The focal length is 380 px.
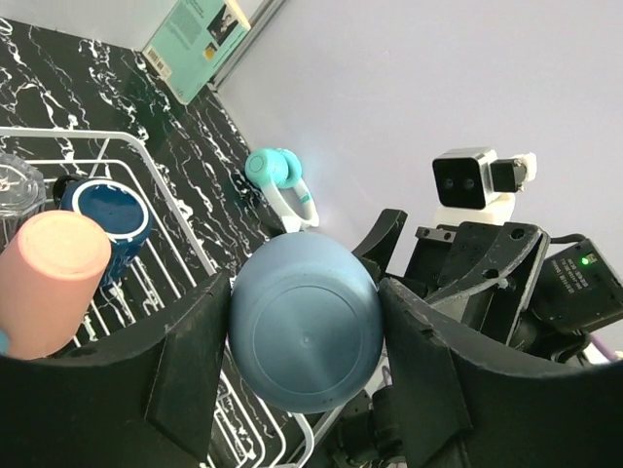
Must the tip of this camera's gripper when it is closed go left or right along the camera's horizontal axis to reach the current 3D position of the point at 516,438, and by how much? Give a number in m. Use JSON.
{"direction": "right", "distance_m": 0.034}

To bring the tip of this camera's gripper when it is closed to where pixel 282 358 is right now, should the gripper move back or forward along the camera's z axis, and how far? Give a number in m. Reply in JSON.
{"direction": "back", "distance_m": 0.023}

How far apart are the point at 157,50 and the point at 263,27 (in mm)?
243

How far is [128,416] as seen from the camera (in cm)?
6.5

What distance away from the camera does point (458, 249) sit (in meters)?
0.262

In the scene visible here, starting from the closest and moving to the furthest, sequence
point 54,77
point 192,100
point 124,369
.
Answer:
1. point 124,369
2. point 54,77
3. point 192,100

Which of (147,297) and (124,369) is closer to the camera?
(124,369)

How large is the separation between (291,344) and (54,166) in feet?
1.602

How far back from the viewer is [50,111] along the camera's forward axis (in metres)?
0.513

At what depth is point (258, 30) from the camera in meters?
0.835

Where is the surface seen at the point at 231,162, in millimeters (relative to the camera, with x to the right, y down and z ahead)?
(-162, -149, 752)

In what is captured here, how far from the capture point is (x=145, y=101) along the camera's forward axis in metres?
0.665

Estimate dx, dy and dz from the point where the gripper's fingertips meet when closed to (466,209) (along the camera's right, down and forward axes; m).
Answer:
(0.119, -0.041, 0.138)

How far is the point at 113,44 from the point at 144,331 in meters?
0.780

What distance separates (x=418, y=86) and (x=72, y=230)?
2.108 feet

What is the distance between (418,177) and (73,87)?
61.0cm

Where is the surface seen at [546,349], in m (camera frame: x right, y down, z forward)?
(0.190, 0.091, 0.305)

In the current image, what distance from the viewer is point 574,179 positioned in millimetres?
633

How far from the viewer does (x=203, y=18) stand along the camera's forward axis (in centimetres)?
67.5

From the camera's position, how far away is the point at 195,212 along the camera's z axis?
60.8cm

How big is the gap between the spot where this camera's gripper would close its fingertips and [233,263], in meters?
0.474

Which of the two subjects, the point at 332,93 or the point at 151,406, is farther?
the point at 332,93

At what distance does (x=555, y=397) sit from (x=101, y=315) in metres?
0.461

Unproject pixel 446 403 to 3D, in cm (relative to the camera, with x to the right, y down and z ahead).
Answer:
(2.9, 3.6, 8.2)

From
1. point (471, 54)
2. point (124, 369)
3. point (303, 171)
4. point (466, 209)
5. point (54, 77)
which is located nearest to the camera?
point (124, 369)

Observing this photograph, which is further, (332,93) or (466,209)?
(332,93)

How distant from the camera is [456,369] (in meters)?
0.077
